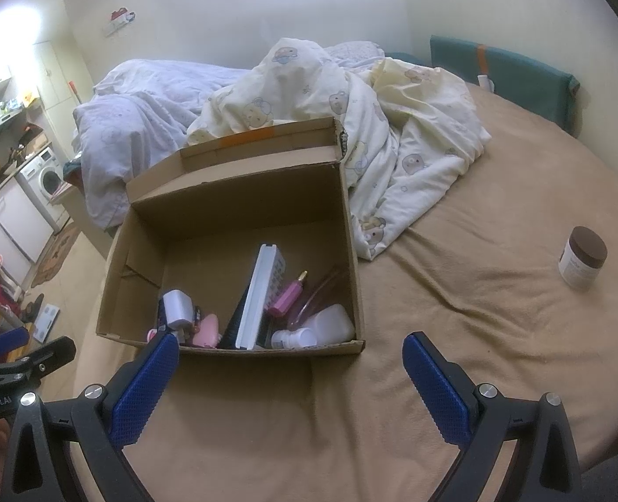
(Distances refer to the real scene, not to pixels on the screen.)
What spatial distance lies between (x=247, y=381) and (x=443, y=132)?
19.23 inches

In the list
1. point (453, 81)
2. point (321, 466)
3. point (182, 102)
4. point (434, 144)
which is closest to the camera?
point (321, 466)

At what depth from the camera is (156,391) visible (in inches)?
3.03

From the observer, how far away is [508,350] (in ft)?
0.702

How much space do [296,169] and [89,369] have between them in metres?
0.418

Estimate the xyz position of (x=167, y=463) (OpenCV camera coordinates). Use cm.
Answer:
(-14.8, 22.8, 19.1)

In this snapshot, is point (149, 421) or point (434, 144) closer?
point (149, 421)

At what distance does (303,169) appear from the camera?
0.275m

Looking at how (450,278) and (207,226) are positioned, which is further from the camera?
(207,226)

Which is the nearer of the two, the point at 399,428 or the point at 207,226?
the point at 399,428

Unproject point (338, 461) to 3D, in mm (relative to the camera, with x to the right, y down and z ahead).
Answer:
(29, 186, 186)

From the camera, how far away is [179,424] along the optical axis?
0.739 feet

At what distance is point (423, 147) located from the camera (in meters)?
0.418

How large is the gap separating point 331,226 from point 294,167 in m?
0.103

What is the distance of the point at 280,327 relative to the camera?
273 mm

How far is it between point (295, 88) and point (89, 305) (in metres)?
1.392

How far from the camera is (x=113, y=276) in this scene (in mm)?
261

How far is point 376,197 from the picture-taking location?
0.387 m

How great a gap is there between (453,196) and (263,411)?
0.406 meters

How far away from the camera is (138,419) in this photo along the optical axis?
0.201 feet

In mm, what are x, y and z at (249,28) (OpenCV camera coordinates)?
(-323, -1310, 1153)

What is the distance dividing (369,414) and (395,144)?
16.74 inches

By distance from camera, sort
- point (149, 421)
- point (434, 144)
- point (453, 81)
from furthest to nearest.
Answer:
point (453, 81), point (434, 144), point (149, 421)
